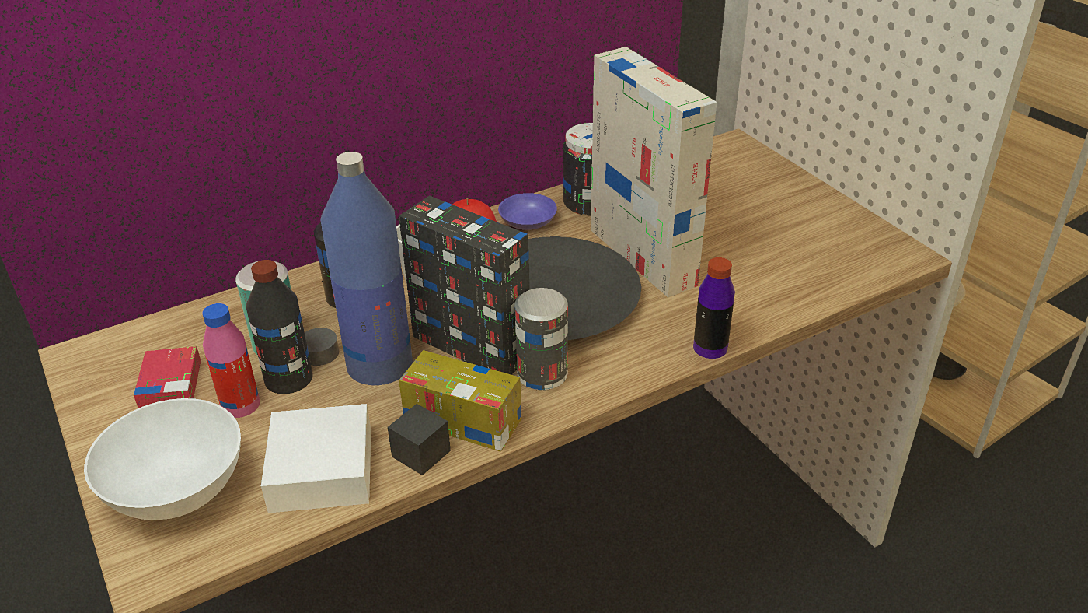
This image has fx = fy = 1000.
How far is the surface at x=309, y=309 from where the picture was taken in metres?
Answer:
I'd say 1.44 m.
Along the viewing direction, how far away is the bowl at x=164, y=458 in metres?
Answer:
That's 1.20 m.
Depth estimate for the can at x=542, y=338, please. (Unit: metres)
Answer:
Close to 1.24 m.
